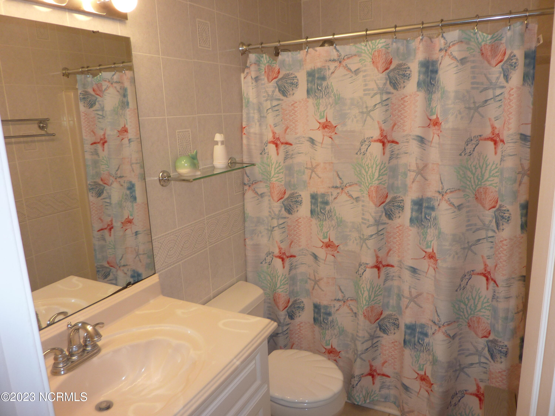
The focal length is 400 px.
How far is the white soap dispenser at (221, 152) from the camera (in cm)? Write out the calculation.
Edges: (220, 133), (220, 167)
Real size ≈ 16.7 cm
Size in pixels = 167 - 133 = 34 px
Depth = focal length · real size / size in pixels = 400 · 16.7 / 34 = 196.5 cm
